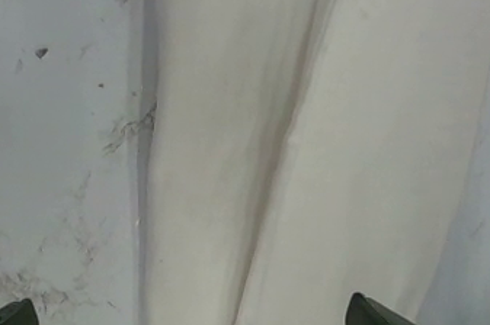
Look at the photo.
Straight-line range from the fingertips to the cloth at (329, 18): nineteen centimetres.
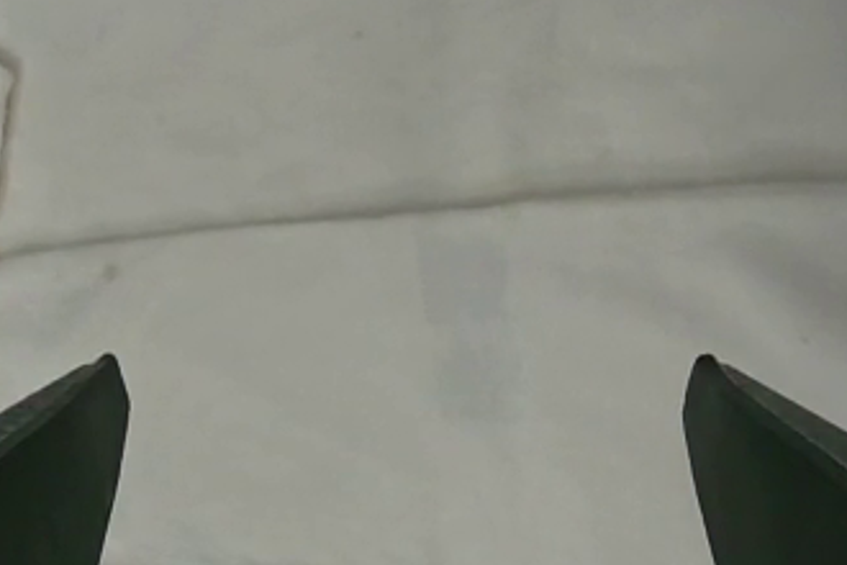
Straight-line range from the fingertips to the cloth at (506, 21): seventeen centimetres.
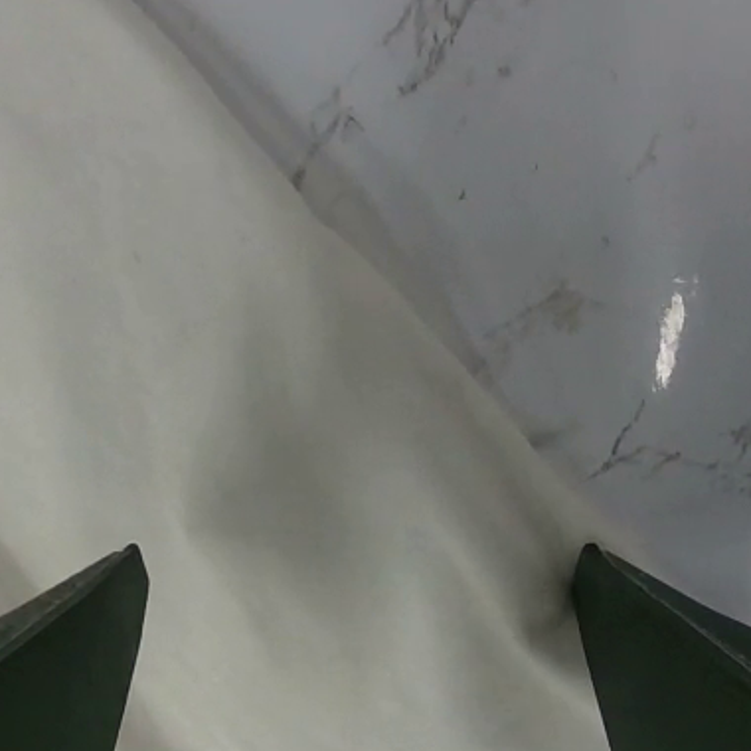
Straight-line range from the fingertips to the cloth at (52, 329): eight centimetres.
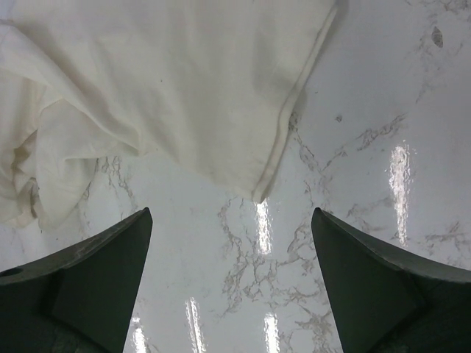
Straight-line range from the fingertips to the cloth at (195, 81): seventeen centimetres.
